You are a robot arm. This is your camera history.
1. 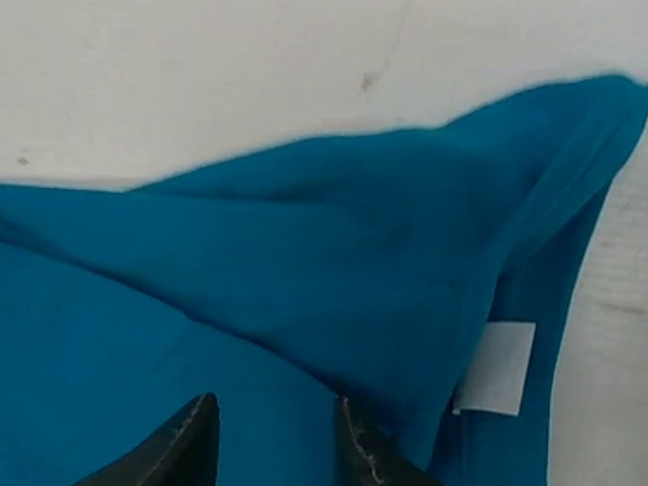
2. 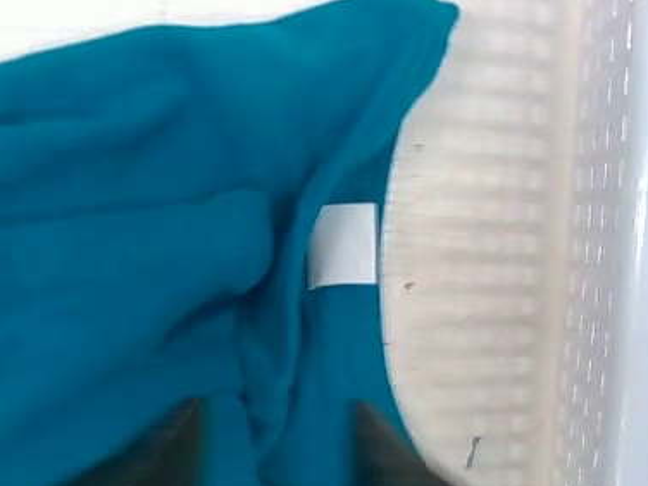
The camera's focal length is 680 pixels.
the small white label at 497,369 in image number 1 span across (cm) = 1.5
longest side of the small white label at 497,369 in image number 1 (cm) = 2.6
